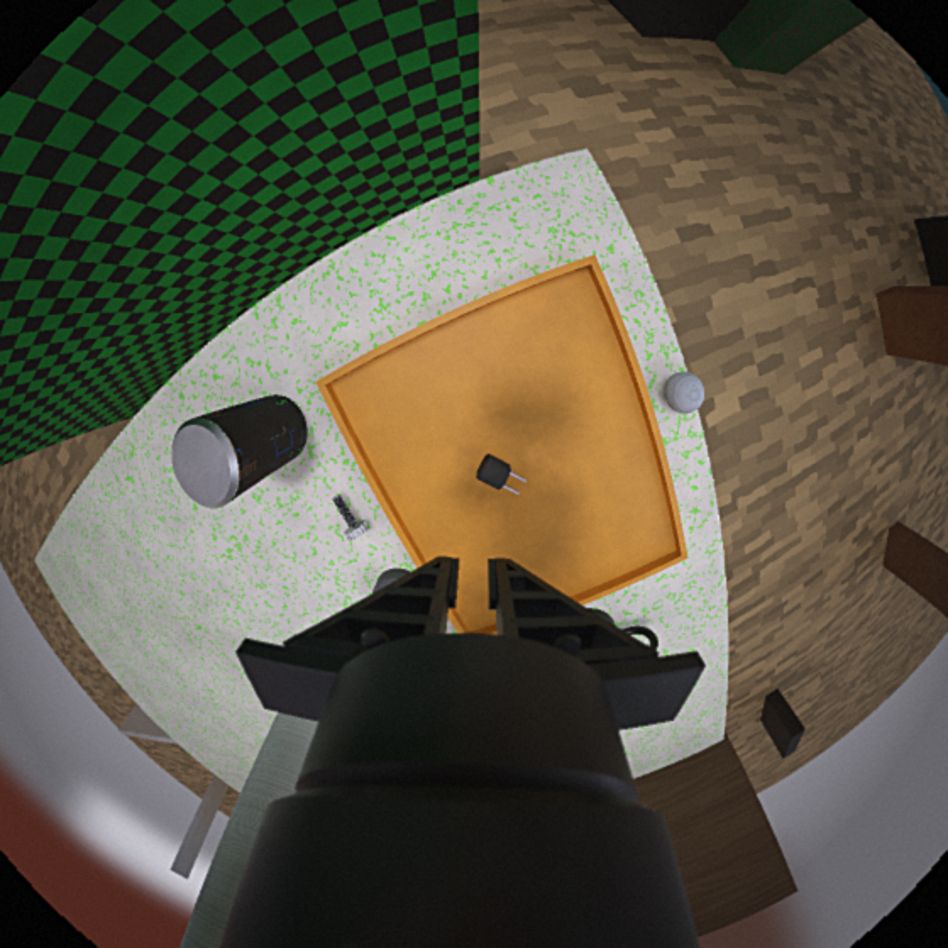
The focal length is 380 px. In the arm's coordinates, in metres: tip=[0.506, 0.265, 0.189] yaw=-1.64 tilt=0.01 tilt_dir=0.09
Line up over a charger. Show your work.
Charger: at (496, 473)
Going straight down, the gripper lands at: (477, 432)
Gap right in the image ~ 0.017 m
Gap up in the image ~ -0.028 m
Image right, in the arm's axes = (cos(yaw), sin(yaw)) = (cos(-1.64), sin(-1.64)) = (-0.069, -0.998)
Image up, in the arm's axes = (-sin(yaw), cos(yaw)) = (0.998, -0.069)
Move = gap right * image right + gap up * image up = 0.017 * (-0.069, -0.998) + (-0.028) * (0.998, -0.069) = (-0.029, -0.015) m
New position = tip + move = (0.506, 0.265) + (-0.029, -0.015) = (0.477, 0.250) m
Length of the move = sqrt((-0.029)**2 + (-0.015)**2) = 0.033 m
Lined up to begin with (within 0.02 m)? 0.033 >= 0.02, so no
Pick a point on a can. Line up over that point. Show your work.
Can: at (236, 447)
Going straight down, the gripper lands at: (477, 432)
Gap right in the image ~ -0.157 m
Gap up in the image ~ 0.013 m (as if seen from straight overhead; perspective puts the point's pixel below the landing spot)
Image right, in the arm's axes = (cos(yaw), sin(yaw)) = (cos(-1.64), sin(-1.64)) = (-0.069, -0.998)
Image up, in the arm's axes = (-sin(yaw), cos(yaw)) = (0.998, -0.069)
Move = gap right * image right + gap up * image up = -0.157 * (-0.069, -0.998) + 0.013 * (0.998, -0.069) = (0.024, 0.156) m
New position = tip + move = (0.506, 0.265) + (0.024, 0.156) = (0.530, 0.421) m
Length of the move = sqrt(0.024**2 + 0.156**2) = 0.158 m
Lined up to begin with (within 0.02 m)? 0.158 >= 0.02, so no
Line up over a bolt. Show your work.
Bolt: at (351, 520)
Going straight down, the gripper lands at: (477, 432)
Gap right in the image ~ -0.116 m
Gap up in the image ~ -0.083 m
Image right, in the arm's axes = (cos(yaw), sin(yaw)) = (cos(-1.64), sin(-1.64)) = (-0.069, -0.998)
Image up, in the arm's axes = (-sin(yaw), cos(yaw)) = (0.998, -0.069)
Move = gap right * image right + gap up * image up = -0.116 * (-0.069, -0.998) + (-0.083) * (0.998, -0.069) = (-0.075, 0.121) m
New position = tip + move = (0.506, 0.265) + (-0.075, 0.121) = (0.431, 0.386) m
Length of the move = sqrt((-0.075)**2 + 0.121**2) = 0.142 m
Lined up to begin with (within 0.02 m)? 0.142 >= 0.02, so no
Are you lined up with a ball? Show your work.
Ball: at (684, 391)
Going straight down, the gripper lands at: (477, 432)
Gap right in the image ~ 0.172 m
Gap up in the image ~ 0.049 m
Image right, in the arm's axes = (cos(yaw), sin(yaw)) = (cos(-1.64), sin(-1.64)) = (-0.069, -0.998)
Image up, in the arm's axes = (-sin(yaw), cos(yaw)) = (0.998, -0.069)
Move = gap right * image right + gap up * image up = 0.172 * (-0.069, -0.998) + 0.049 * (0.998, -0.069) = (0.037, -0.175) m
New position = tip + move = (0.506, 0.265) + (0.037, -0.175) = (0.543, 0.090) m
Length of the move = sqrt(0.037**2 + (-0.175)**2) = 0.179 m
Lined up (within 0.02 m)? 0.179 >= 0.02, so no
